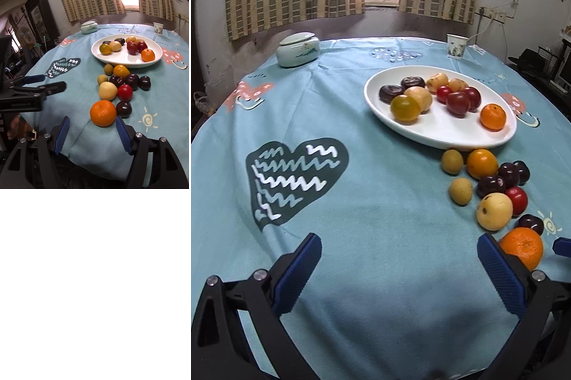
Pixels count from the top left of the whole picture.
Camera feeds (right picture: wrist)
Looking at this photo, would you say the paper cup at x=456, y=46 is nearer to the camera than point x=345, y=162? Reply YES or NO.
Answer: NO
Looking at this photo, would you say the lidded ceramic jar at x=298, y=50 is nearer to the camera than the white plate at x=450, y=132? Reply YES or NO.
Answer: NO
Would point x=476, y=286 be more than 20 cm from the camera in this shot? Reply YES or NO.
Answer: NO
